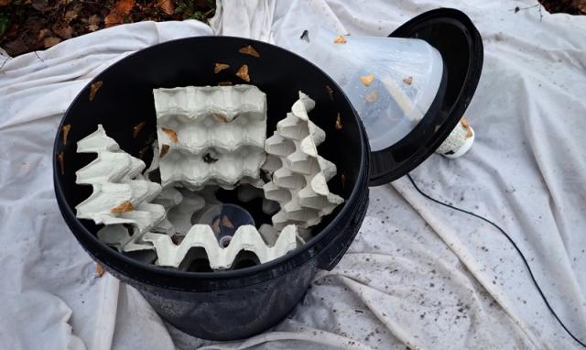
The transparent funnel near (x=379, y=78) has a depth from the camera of one hundred thirty centimetres.
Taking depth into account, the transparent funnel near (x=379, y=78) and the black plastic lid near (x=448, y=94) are twelve centimetres apart.
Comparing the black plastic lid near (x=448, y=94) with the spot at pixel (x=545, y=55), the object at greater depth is the spot at pixel (x=545, y=55).
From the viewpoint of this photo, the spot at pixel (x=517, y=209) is one hundred forty-one centimetres away.
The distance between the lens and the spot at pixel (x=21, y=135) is one hundred forty-six centimetres.
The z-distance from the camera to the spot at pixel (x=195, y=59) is one hundred twenty-nine centimetres.
